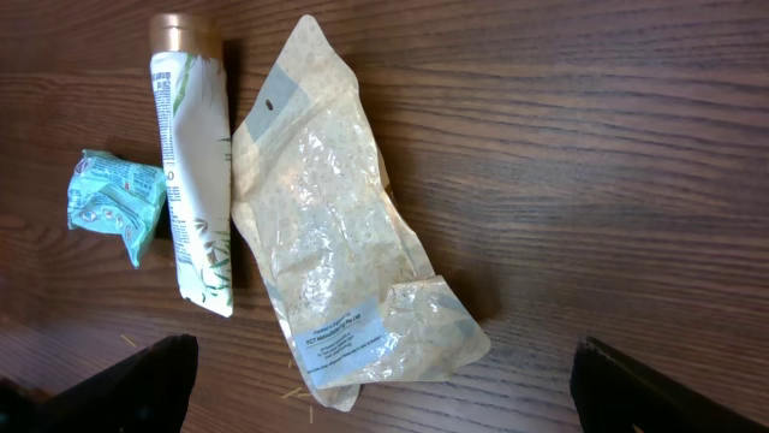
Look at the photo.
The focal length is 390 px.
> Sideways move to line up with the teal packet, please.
Left 9.0 in.
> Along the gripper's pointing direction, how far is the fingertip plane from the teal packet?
9.2 in.
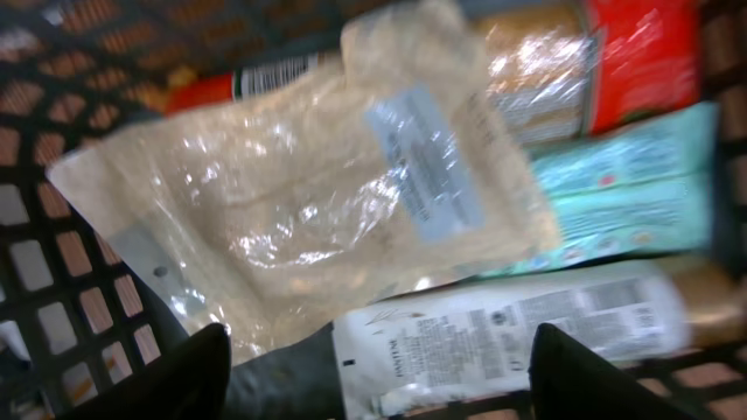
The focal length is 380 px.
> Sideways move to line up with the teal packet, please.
Right 5.1 in.
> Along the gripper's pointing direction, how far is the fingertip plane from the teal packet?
4.3 in.
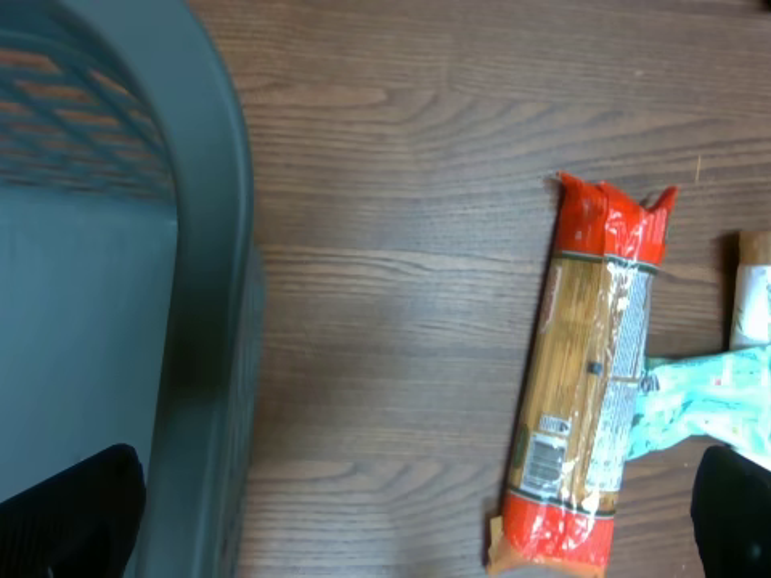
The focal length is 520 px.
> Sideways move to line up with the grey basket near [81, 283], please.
Left 8.9 in.
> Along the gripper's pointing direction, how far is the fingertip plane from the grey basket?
9.9 in.
